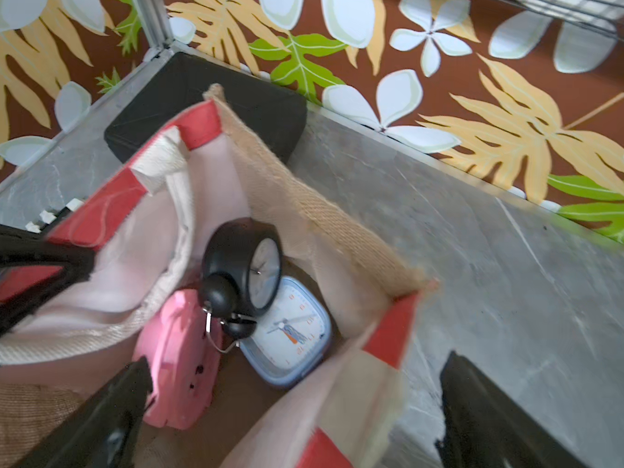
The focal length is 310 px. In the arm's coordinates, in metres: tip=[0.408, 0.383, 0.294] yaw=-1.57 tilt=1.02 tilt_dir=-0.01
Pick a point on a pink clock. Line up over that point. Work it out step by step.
Pink clock: at (179, 358)
Where the gripper would land: (285, 400)
Gap right in the image: about -0.086 m
Gap up in the image: about 0.024 m
Image right, in the arm's axes = (cos(yaw), sin(yaw)) = (cos(-1.57), sin(-1.57)) = (0.001, -1.000)
Image up, in the arm's axes = (-sin(yaw), cos(yaw)) = (1.000, 0.001)
Move = gap right * image right + gap up * image up = -0.086 * (0.001, -1.000) + 0.024 * (1.000, 0.001) = (0.024, 0.086) m
Target = tip + move = (0.408, 0.383) + (0.024, 0.086) = (0.432, 0.469) m
Distance to move = sqrt(0.024^2 + 0.086^2) = 0.089 m
Already lined up (within 0.02 m)? 0.089 >= 0.02, so no
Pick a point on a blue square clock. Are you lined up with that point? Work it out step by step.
Blue square clock: at (290, 333)
Where the gripper would land: (285, 400)
Gap right in the image: about 0.004 m
Gap up in the image: about 0.056 m
Image right, in the arm's axes = (cos(yaw), sin(yaw)) = (cos(-1.57), sin(-1.57)) = (0.001, -1.000)
Image up, in the arm's axes = (-sin(yaw), cos(yaw)) = (1.000, 0.001)
Move = gap right * image right + gap up * image up = 0.004 * (0.001, -1.000) + 0.056 * (1.000, 0.001) = (0.056, -0.004) m
Target = tip + move = (0.408, 0.383) + (0.056, -0.004) = (0.464, 0.379) m
Distance to move = sqrt(0.056^2 + (-0.004)^2) = 0.056 m
Lined up (within 0.02 m)? 0.056 >= 0.02, so no
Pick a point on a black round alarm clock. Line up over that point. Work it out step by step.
Black round alarm clock: at (245, 267)
Where the gripper would land: (285, 400)
Gap right in the image: about -0.037 m
Gap up in the image: about 0.092 m
Image right, in the arm's axes = (cos(yaw), sin(yaw)) = (cos(-1.57), sin(-1.57)) = (0.001, -1.000)
Image up, in the arm's axes = (-sin(yaw), cos(yaw)) = (1.000, 0.001)
Move = gap right * image right + gap up * image up = -0.037 * (0.001, -1.000) + 0.092 * (1.000, 0.001) = (0.092, 0.037) m
Target = tip + move = (0.408, 0.383) + (0.092, 0.037) = (0.500, 0.420) m
Distance to move = sqrt(0.092^2 + 0.037^2) = 0.099 m
Already lined up (within 0.02 m)? 0.099 >= 0.02, so no
